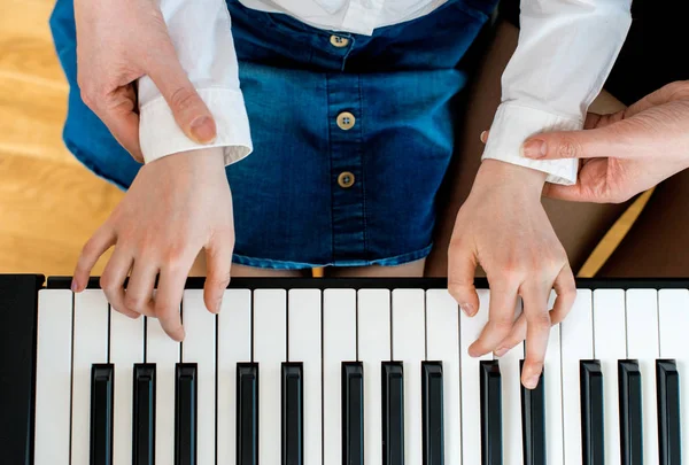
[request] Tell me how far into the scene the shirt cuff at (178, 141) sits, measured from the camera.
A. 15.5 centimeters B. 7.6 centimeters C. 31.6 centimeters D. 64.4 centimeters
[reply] D. 64.4 centimeters
